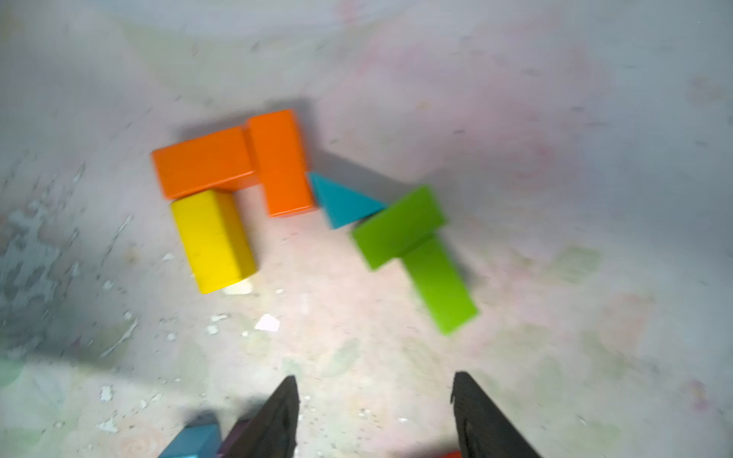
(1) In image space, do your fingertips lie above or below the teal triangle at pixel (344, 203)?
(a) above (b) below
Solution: (b) below
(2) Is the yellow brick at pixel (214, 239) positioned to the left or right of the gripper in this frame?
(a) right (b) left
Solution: (b) left
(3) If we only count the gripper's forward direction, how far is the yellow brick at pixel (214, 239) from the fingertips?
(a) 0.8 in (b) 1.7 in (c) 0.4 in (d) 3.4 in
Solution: (d) 3.4 in
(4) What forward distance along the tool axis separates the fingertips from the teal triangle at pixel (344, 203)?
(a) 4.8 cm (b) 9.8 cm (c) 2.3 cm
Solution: (b) 9.8 cm
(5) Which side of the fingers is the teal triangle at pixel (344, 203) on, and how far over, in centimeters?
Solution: left by 1.7 cm
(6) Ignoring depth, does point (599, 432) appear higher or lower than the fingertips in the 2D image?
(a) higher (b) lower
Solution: (b) lower
